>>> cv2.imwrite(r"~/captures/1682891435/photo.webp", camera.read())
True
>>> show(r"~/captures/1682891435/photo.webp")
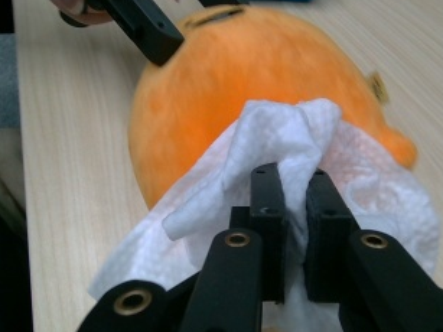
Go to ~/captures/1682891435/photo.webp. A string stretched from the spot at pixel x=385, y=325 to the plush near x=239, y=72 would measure 106 mm.
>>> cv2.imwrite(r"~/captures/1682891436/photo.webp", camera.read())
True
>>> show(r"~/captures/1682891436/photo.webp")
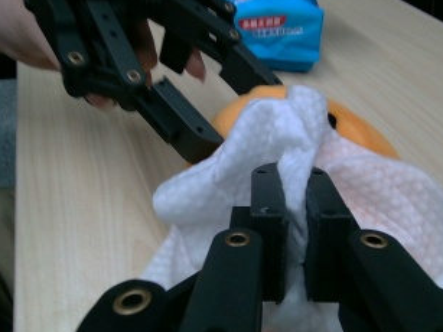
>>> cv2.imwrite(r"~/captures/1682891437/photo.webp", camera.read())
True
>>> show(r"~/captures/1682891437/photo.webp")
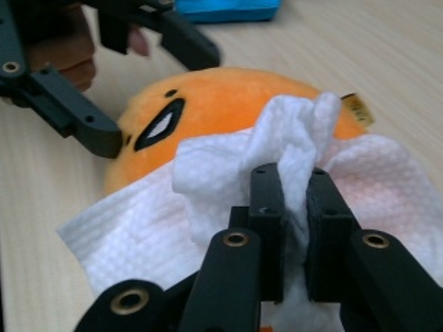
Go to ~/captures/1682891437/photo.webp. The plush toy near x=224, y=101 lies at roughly 126 mm from the camera.
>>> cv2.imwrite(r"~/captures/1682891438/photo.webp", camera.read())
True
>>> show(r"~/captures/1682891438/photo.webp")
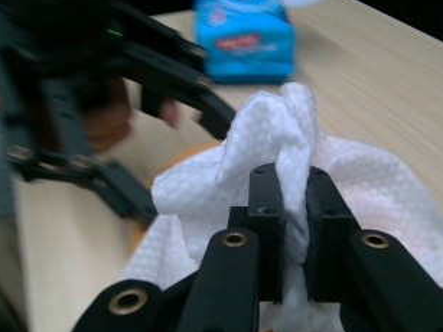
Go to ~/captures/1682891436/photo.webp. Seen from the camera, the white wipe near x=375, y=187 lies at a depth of 96 mm.
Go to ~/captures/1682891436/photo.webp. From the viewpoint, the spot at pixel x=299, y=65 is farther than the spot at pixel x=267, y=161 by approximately 237 mm.
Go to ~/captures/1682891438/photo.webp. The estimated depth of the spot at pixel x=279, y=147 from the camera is 98 mm.
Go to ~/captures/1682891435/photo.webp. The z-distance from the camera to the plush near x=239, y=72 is 130 mm.
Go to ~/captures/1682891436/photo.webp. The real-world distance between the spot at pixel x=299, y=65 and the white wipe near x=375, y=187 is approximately 271 mm.
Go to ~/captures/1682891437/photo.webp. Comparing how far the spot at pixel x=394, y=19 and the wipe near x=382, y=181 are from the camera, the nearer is the wipe near x=382, y=181.
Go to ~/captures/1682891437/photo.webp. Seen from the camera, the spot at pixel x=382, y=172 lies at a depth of 107 mm.
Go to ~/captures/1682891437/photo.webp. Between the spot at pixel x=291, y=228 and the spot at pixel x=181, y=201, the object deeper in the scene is the spot at pixel x=181, y=201.
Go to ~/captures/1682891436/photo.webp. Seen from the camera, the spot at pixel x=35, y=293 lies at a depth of 184 mm.
